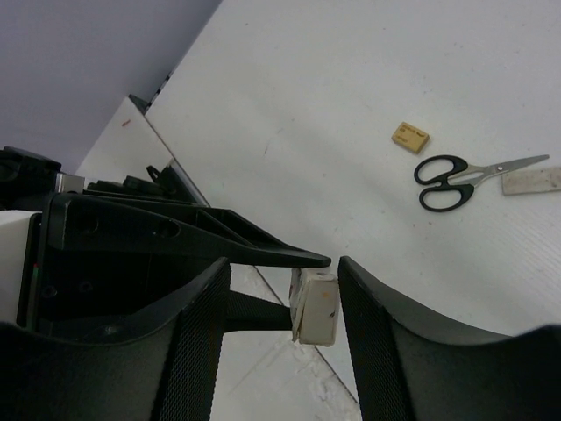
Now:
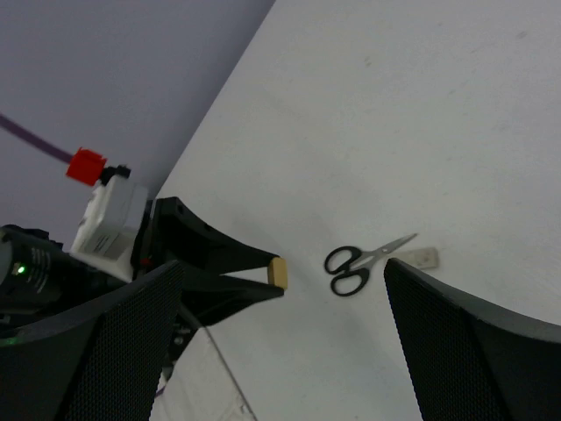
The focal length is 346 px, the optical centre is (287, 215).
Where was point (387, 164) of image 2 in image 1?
[505, 65]
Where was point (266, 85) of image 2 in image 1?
out of view
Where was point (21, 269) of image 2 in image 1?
moved
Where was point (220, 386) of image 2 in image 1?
hidden
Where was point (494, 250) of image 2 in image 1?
out of view
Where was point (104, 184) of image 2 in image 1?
moved
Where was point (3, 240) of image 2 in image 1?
moved
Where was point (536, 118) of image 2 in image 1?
out of view
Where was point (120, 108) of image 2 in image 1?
out of view
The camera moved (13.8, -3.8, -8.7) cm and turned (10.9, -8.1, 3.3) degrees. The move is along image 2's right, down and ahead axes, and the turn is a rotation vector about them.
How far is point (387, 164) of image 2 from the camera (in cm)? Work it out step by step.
Same point in image 1: (505, 65)
Lens distortion: small
Without the rotation = (505, 65) rotated by (-10.9, 8.1, -3.3) degrees = (554, 113)
Shift in x = 554 - 387 = 167 px
Pixels from centre = 554 - 287 = 267 px
Depth = (focal length * move right - pixels from centre * move ahead) / shift = (346 * 13.8 - 267 * (-8.7)) / 167 = (4774.8 - (-2322.9)) / 167 = 7097.7 / 167 = 42.5 cm
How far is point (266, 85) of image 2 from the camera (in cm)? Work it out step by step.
Same point in image 1: out of view, so can't triangulate
Depth: about 60.6 cm
